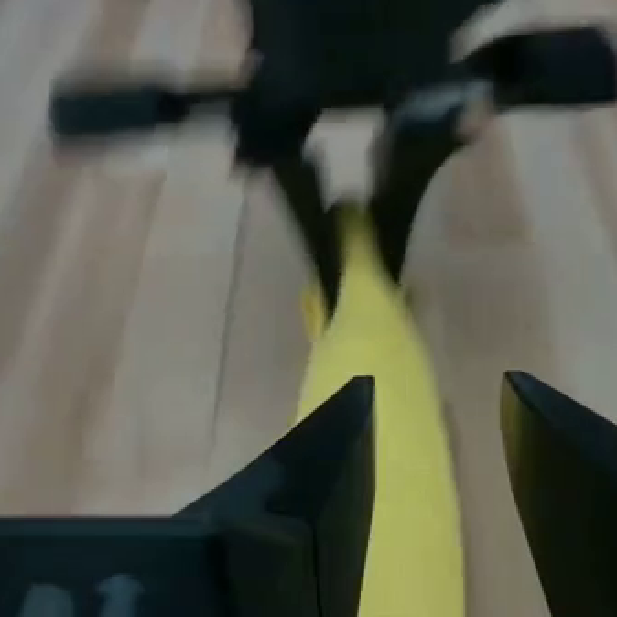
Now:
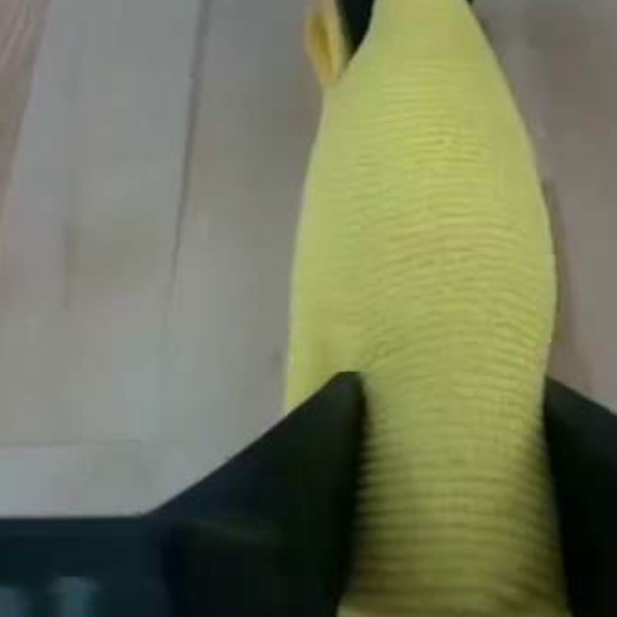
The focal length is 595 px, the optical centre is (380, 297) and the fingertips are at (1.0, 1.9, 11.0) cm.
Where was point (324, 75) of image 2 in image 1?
[312, 334]
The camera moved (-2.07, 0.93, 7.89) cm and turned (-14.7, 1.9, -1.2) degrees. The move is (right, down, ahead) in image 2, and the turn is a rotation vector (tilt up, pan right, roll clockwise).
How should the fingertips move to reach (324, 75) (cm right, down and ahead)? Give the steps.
In image 1: (312, 334)
Lens distortion: small
Corrected for the turn = (312, 334) rotated by (14.7, -1.9, 1.2) degrees = (291, 178)
Shift in y = 178 - 75 = 103 px
Pixels from centre = 178 - 297 = -119 px
Depth = (focal length * move down - pixels from centre * move ahead) / shift = (595 * 0.93 - (-119) * 7.89) / 103 = (553.35 - (-938.91)) / 103 = 1492.26 / 103 = 14.5 cm
Right of the camera = (x - centre x) * depth / focal length = (324 - 380) * 14.5 / 595 = -1.4 cm
Down from the camera = (y - centre y) * depth / focal length = (75 - 297) * 14.5 / 595 = -5.4 cm
Offset = (right, down, depth) - fingertips = (-1.4, -5.4, 14.5) - (1.0, 1.9, 11.0) = (-2.4, -7.3, 3.5) cm
Between the fingers? no
